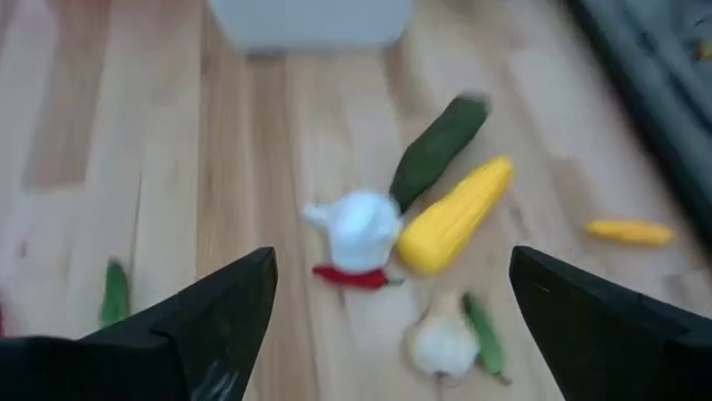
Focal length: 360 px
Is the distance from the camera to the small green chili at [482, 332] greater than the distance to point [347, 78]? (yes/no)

No.

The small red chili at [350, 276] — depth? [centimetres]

Around 25.5 centimetres.

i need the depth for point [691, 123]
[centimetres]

Around 34.6 centimetres.

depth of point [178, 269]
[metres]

Around 0.260 metres.

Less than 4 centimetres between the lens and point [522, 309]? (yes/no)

No.

